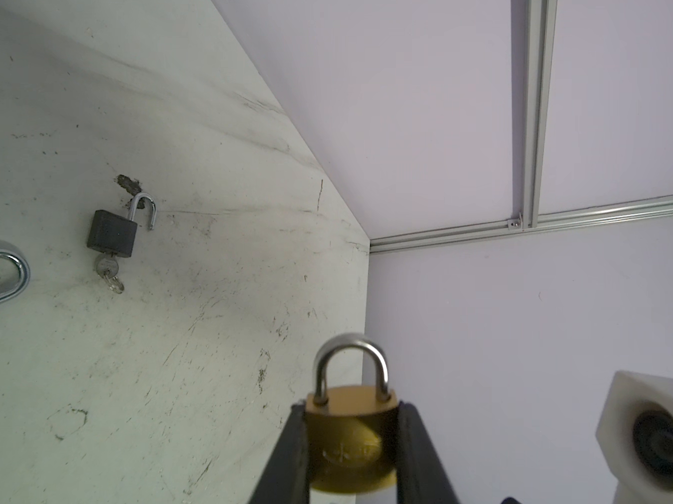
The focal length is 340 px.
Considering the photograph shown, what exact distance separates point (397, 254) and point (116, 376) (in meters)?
0.71

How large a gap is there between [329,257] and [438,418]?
39.6cm

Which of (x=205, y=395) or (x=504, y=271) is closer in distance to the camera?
(x=205, y=395)

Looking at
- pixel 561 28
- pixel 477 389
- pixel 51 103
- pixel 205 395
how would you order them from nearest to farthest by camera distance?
pixel 51 103 < pixel 205 395 < pixel 561 28 < pixel 477 389

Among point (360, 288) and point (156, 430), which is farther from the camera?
point (360, 288)

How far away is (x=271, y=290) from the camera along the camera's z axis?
47.8 cm

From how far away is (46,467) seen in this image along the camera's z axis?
239 millimetres

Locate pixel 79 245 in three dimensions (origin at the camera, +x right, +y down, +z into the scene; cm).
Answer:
(-19.3, -0.6, 26.6)

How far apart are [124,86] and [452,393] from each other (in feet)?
2.42

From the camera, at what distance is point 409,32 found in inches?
17.63

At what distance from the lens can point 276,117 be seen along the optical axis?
53.4 cm

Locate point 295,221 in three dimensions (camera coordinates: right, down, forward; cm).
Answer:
(-6.6, -4.8, 55.5)

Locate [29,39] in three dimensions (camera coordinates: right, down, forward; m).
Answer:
(-0.219, -0.143, 0.248)

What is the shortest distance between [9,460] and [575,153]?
78.2 cm

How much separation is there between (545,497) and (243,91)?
807mm

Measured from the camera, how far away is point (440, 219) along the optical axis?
2.677 feet

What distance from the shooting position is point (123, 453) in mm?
283

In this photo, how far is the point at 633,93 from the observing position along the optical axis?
0.47 meters

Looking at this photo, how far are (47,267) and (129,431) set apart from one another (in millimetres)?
136

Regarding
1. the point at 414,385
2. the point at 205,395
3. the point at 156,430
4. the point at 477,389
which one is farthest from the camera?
the point at 414,385

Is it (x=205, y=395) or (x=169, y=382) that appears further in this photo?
(x=205, y=395)

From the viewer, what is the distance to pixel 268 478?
0.07m

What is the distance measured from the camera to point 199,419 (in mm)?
351
